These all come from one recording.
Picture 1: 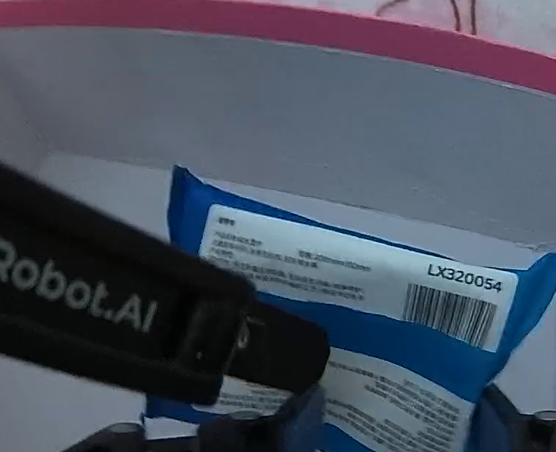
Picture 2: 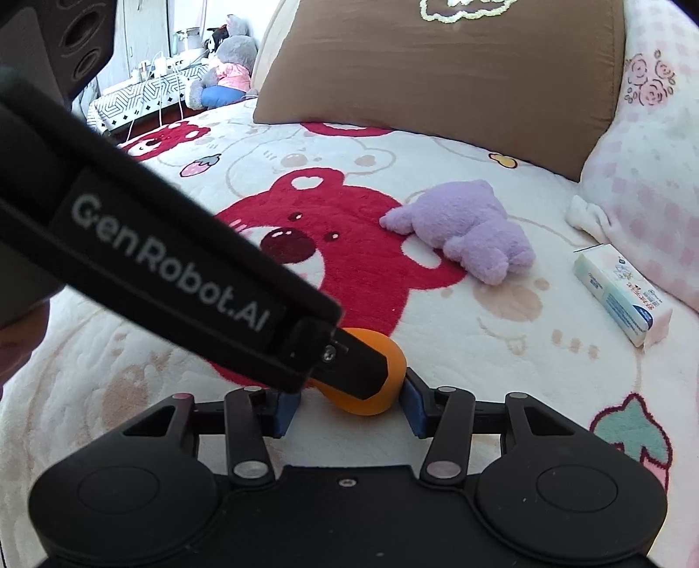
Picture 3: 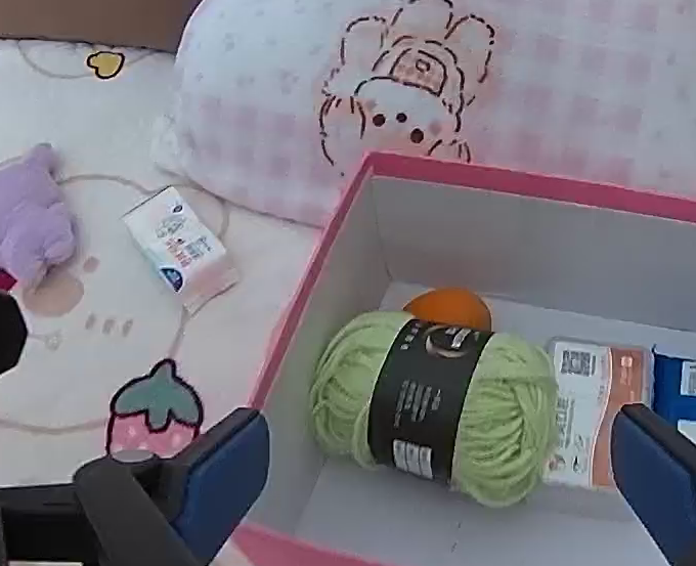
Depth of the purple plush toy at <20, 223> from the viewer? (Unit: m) 0.487 metres
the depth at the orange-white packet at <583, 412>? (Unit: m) 0.362 metres
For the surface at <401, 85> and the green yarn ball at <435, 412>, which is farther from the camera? the surface at <401, 85>
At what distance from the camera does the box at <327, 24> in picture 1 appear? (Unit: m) 0.163 metres
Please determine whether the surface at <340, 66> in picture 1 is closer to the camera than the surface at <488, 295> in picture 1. no
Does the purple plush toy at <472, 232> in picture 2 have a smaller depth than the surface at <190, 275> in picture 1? no
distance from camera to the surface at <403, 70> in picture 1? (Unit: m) 0.166 metres
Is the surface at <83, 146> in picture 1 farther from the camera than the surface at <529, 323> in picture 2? yes
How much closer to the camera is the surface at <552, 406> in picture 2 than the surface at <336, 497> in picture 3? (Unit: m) 0.246 metres
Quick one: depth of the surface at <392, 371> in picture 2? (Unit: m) 0.128 metres
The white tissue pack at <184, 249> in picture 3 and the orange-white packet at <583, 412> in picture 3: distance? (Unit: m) 0.259 metres
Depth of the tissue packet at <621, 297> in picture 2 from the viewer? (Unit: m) 0.156 metres
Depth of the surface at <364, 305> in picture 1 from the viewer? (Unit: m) 0.132 metres
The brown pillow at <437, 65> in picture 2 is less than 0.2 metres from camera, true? no
